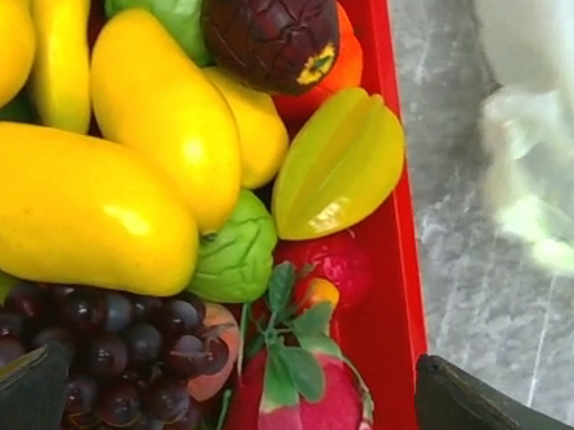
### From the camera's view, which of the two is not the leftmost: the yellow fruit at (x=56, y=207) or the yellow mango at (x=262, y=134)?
the yellow mango

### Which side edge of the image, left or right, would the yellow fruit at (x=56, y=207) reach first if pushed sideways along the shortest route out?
left

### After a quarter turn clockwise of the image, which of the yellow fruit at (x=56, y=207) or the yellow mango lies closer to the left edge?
the yellow fruit

